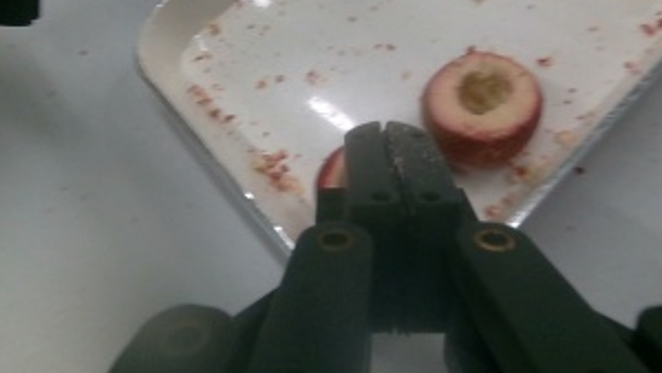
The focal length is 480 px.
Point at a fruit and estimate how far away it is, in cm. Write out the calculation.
Pixel: (484, 98)
Edge pixels: (441, 68), (522, 149)
Apparent span = √((522 - 441)² + (149 - 68)²) = 115 px
Actual span ≈ 3.0 cm
Distance = focal length × actual span / apparent span = 480 × 3.0 / 115 = 12.5 cm
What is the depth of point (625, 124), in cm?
12.9
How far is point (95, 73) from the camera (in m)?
0.201
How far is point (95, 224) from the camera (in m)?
0.159
